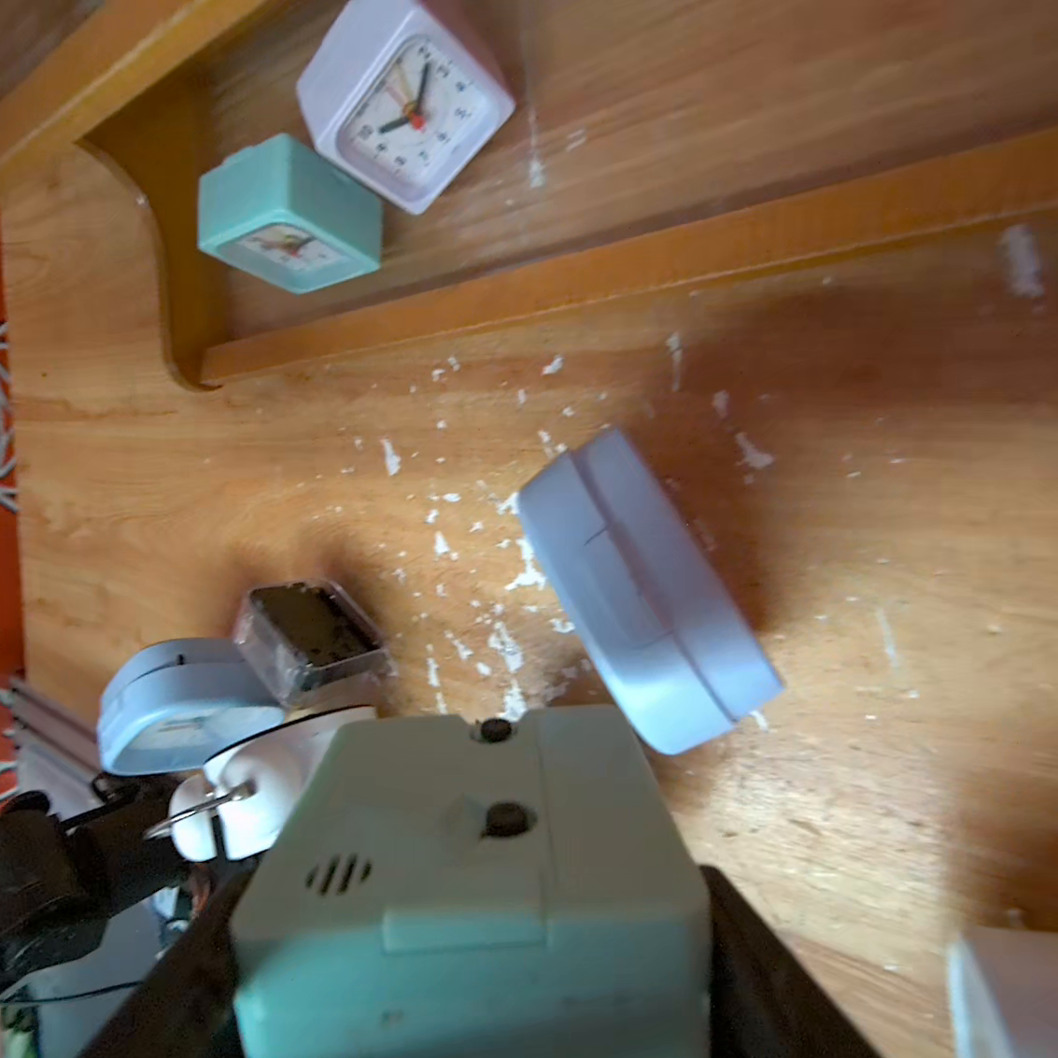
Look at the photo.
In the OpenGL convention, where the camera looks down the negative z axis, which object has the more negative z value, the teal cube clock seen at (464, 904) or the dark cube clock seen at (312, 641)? the dark cube clock
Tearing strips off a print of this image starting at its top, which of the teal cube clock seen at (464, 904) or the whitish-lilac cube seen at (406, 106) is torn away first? the whitish-lilac cube
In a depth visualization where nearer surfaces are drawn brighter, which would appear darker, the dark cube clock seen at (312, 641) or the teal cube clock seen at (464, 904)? the dark cube clock
